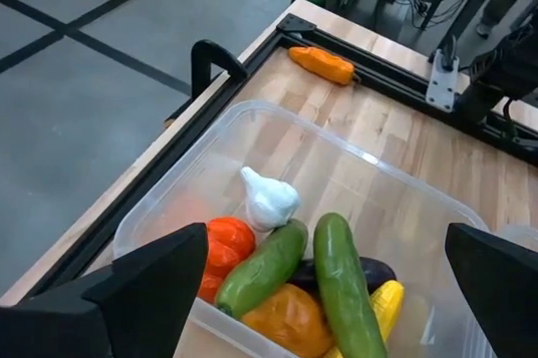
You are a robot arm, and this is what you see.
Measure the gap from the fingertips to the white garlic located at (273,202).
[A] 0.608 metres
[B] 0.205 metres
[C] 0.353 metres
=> [B]
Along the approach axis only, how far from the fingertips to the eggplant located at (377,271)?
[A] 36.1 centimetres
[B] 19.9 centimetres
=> [B]
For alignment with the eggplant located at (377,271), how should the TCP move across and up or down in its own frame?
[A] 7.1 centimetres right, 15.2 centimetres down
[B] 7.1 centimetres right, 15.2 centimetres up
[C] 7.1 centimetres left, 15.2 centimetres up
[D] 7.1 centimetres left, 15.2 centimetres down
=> [A]
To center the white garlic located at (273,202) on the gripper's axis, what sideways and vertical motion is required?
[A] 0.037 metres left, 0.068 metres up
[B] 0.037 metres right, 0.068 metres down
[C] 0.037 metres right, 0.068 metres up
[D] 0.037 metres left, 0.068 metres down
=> [D]
